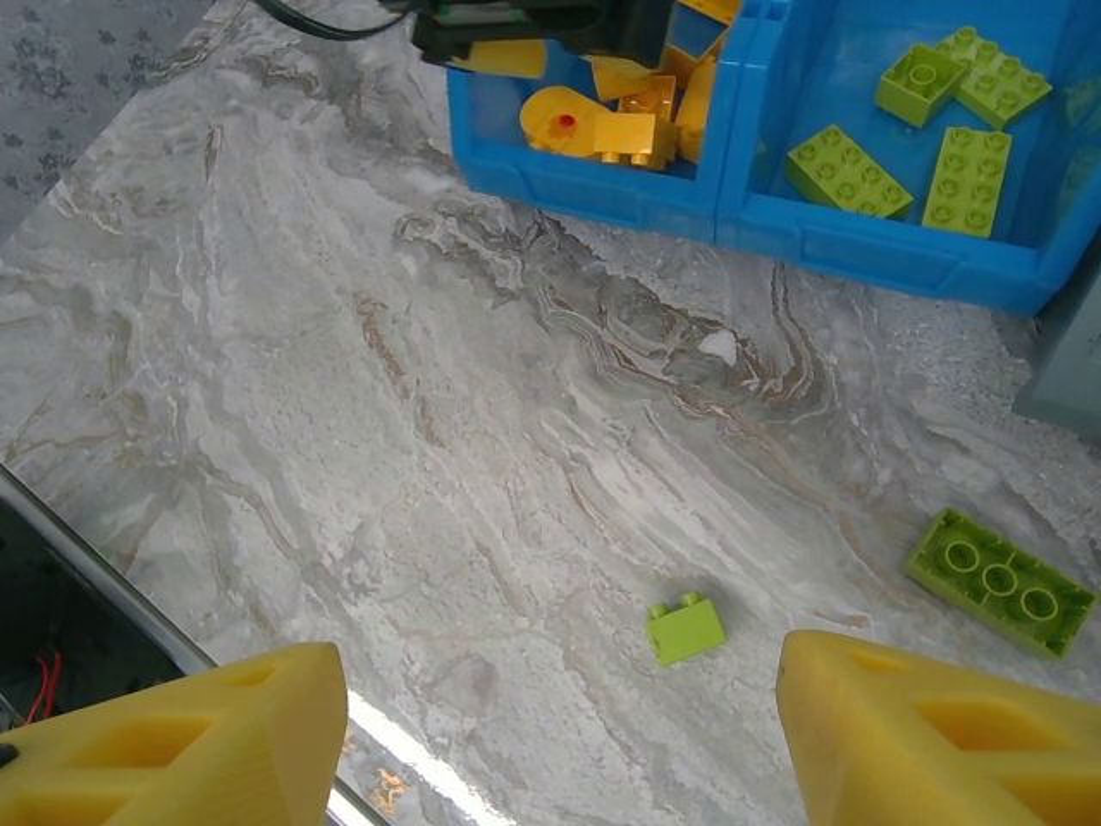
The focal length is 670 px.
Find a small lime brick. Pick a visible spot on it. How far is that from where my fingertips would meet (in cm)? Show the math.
Where the fingertips would meet: at (560, 668), depth: about 9.3 cm
Small lime brick: at (685, 627), depth: about 29.0 cm
Forward = object depth - fingertip depth = 29.0 - 9.3 = 19.7 cm
Right of the fingertips: about 5.6 cm
Down from the fingertips: about 5.7 cm
Distance = sqrt(forward^2 + right^2 + down^2) = sqrt(19.7^2 + 5.6^2 + 5.7^2) = 21.3 cm
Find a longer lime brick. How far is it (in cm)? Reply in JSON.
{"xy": [998, 582], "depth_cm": 28.5}
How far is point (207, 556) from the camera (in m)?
0.39
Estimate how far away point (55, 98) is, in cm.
55.1
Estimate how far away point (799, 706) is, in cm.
8.7
